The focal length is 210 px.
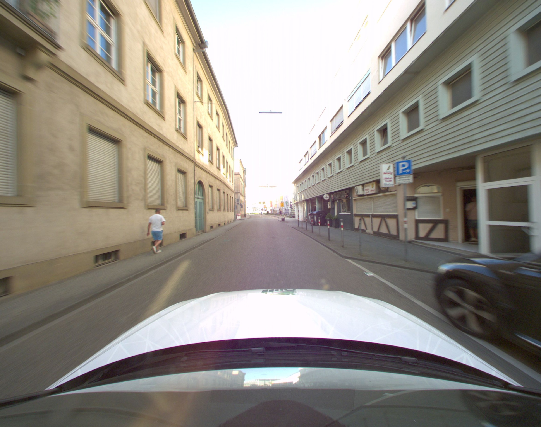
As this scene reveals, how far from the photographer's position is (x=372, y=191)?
36.7 feet

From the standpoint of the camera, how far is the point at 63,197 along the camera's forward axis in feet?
16.8

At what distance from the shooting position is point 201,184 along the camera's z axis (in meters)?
16.4

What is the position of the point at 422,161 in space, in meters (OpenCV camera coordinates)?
(5.46, -1.84, 7.41)

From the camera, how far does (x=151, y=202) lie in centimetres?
924

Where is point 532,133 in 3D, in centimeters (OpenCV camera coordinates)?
(555, -168, 428)

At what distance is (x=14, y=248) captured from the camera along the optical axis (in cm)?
418

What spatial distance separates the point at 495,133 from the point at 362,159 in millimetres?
6824

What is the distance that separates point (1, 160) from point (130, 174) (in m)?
3.51

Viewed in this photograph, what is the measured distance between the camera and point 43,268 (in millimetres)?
4667

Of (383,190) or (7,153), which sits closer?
(7,153)

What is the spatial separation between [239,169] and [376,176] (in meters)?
40.8

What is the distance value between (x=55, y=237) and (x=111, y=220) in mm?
1704

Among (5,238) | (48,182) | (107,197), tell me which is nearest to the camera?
(5,238)

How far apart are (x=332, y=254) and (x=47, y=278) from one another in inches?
302

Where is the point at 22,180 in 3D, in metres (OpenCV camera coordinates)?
(-4.97, -0.66, 4.37)

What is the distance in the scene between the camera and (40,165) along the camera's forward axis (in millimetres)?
4620

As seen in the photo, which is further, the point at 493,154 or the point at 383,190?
the point at 383,190

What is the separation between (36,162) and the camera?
4519mm

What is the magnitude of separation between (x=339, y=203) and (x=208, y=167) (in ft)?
36.6

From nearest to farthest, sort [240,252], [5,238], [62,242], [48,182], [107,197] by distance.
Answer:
[5,238] < [48,182] < [62,242] < [107,197] < [240,252]

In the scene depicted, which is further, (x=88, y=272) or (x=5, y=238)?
(x=88, y=272)

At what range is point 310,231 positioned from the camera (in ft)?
51.0
